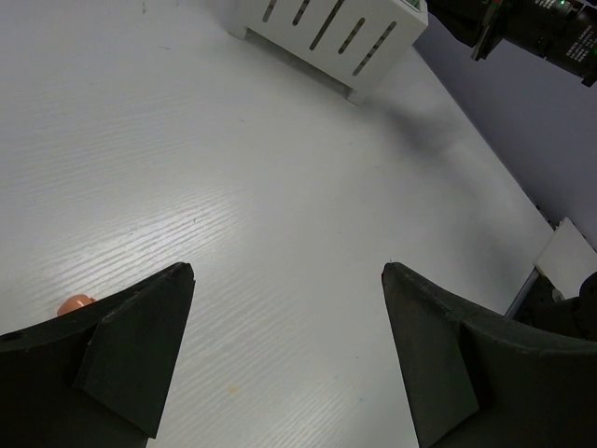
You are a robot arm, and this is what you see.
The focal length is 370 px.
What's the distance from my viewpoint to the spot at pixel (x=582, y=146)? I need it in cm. 59.7
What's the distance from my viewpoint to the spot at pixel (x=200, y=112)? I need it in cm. 35.1
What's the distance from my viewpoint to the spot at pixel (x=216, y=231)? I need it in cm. 30.5
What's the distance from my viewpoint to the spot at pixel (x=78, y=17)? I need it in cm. 33.1
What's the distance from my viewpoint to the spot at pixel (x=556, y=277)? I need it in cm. 53.4
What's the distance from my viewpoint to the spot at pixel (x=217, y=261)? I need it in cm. 29.4
